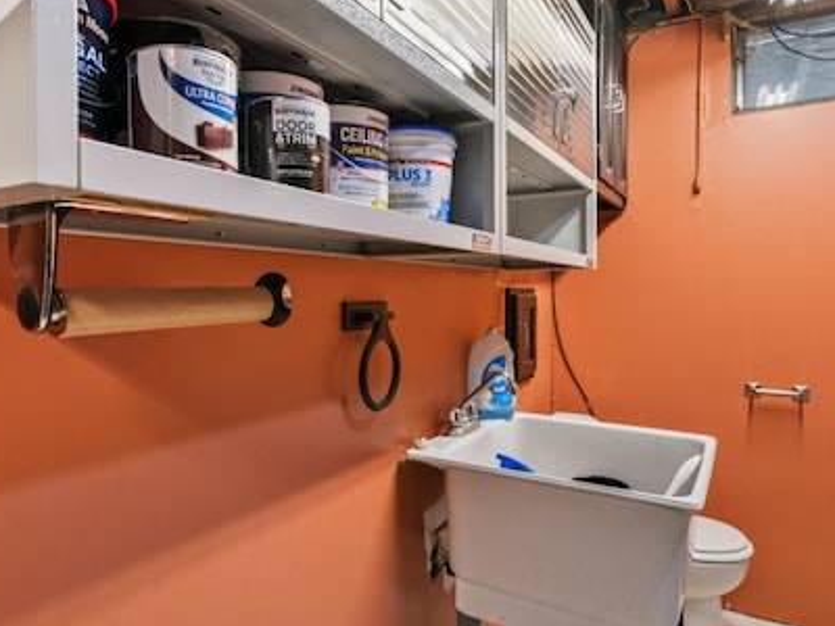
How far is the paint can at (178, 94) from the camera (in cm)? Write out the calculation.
Edges: (179, 19), (179, 160)
Actual size ≈ 12.9 cm
Size in the image = 160 - 19 = 141 px
Focal length ≈ 580 px
Depth = focal length · actual size / size in the image = 580 · 12.9 / 141 = 53.1 cm
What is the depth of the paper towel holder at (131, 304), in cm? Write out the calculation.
Edges: (14, 279), (288, 279)
Actual size ≈ 26.4 cm
Size in the image = 288 - 14 = 274 px
Depth = focal length · actual size / size in the image = 580 · 26.4 / 274 = 55.9 cm
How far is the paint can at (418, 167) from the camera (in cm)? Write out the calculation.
Edges: (422, 125), (422, 217)
Actual size ≈ 15.6 cm
Size in the image = 217 - 125 = 92 px
Depth = focal length · actual size / size in the image = 580 · 15.6 / 92 = 98.3 cm
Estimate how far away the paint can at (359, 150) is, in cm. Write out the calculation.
Edges: (360, 105), (359, 202)
Actual size ≈ 14.0 cm
Size in the image = √((360 - 359)² + (202 - 105)²) = 97 px
Depth = focal length · actual size / size in the image = 580 · 14.0 / 97 = 83.7 cm
